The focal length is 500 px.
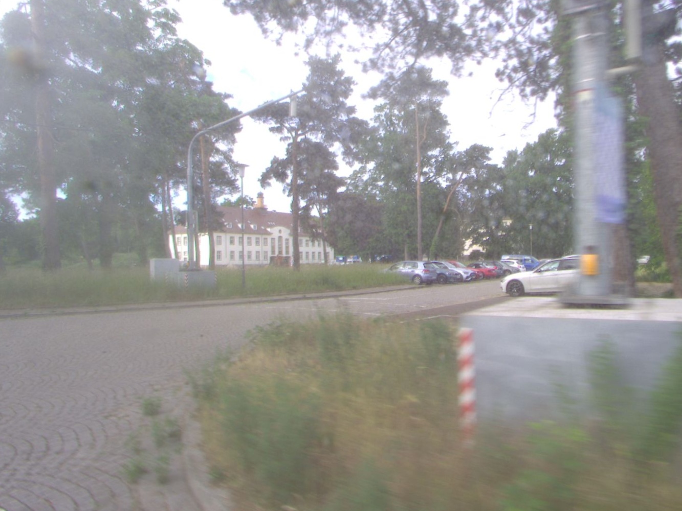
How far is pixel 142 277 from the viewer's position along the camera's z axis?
2095 centimetres

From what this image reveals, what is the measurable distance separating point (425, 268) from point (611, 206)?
2736 cm

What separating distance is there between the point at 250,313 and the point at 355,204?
60.9 feet

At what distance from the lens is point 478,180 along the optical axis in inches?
2999

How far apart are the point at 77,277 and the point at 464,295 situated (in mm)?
15079

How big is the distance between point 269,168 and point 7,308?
2180 cm

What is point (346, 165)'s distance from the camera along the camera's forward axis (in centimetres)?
3751

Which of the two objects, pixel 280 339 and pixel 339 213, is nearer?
pixel 280 339

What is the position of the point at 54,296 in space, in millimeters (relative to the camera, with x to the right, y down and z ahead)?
(-10128, 1426, 19307)

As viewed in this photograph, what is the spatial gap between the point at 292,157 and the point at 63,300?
2105 centimetres

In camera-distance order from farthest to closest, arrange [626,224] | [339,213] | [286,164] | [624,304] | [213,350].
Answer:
1. [286,164]
2. [339,213]
3. [213,350]
4. [626,224]
5. [624,304]

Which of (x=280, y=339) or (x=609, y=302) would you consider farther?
(x=280, y=339)

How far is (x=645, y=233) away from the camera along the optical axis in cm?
572

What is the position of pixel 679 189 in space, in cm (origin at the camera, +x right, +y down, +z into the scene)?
(441, -82, 608)

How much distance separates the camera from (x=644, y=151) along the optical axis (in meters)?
5.48

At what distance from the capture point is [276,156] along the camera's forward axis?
38.7m

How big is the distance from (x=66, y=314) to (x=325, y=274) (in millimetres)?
11361

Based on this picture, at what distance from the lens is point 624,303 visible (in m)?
2.92

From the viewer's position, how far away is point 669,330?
7.83 ft

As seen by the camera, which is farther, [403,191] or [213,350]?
[403,191]

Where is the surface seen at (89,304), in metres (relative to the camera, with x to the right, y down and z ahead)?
(-8.90, 1.70, 19.20)

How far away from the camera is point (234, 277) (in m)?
24.7

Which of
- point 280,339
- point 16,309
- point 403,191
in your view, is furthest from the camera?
point 403,191
